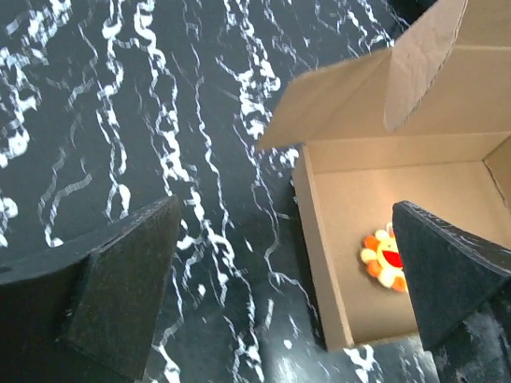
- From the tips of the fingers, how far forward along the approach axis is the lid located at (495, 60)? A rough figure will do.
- 5 in
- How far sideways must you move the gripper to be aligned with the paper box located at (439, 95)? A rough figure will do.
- right 5 in
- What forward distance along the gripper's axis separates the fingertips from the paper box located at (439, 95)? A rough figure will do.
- 6 in
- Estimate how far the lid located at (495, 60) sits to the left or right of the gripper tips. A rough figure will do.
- right 5 in
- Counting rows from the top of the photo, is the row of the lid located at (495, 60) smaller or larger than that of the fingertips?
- smaller
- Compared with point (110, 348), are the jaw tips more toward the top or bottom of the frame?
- top
